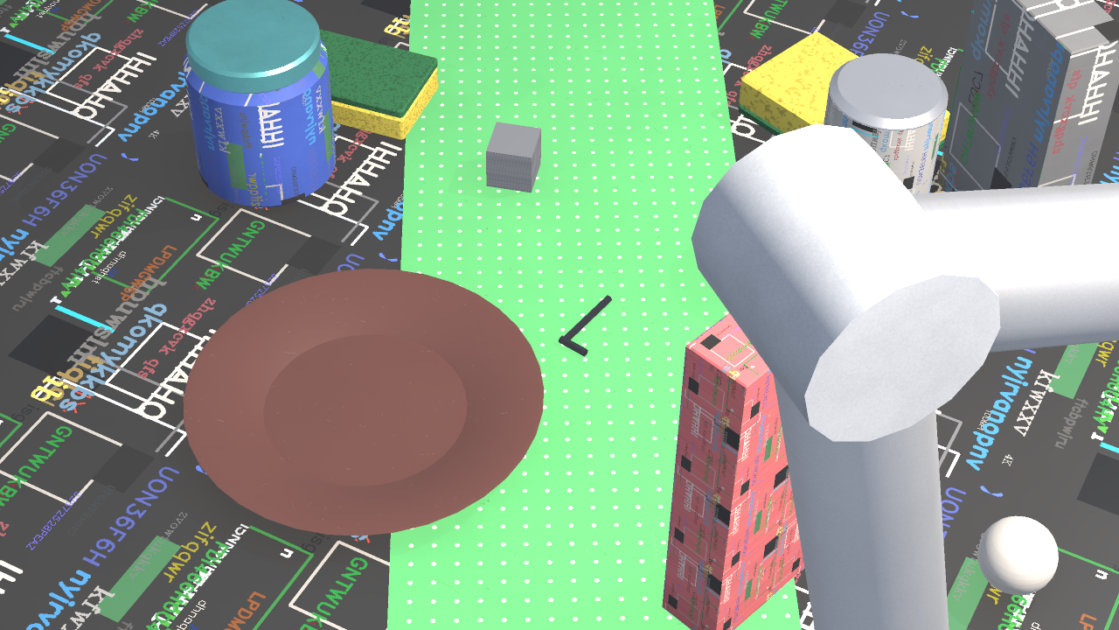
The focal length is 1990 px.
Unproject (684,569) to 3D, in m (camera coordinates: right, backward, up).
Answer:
(0.061, -0.966, -0.124)

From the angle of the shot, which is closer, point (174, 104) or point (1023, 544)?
point (1023, 544)

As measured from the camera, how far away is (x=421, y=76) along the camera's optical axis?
125.8 centimetres

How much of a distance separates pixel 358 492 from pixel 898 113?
0.358 m

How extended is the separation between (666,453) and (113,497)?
11.62 inches

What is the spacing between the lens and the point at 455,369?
110.9 cm

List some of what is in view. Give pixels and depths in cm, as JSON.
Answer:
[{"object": "ball", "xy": [1018, 556], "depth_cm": 98.6}, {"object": "block", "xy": [513, 157], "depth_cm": 120.2}]

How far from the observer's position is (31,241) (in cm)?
118.3

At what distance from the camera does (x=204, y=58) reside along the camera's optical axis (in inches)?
44.95

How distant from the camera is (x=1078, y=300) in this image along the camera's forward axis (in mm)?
594

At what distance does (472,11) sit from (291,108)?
0.233 meters

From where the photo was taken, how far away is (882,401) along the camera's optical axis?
57.4 centimetres

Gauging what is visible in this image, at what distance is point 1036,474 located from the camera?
1.069m

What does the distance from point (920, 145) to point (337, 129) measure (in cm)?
37.8

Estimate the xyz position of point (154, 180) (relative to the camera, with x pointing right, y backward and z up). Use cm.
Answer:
(-25.0, -122.3, 8.3)

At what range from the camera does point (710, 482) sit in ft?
2.980

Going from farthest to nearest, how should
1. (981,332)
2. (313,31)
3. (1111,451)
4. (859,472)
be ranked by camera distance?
(313,31), (1111,451), (859,472), (981,332)

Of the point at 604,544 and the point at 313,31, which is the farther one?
the point at 313,31
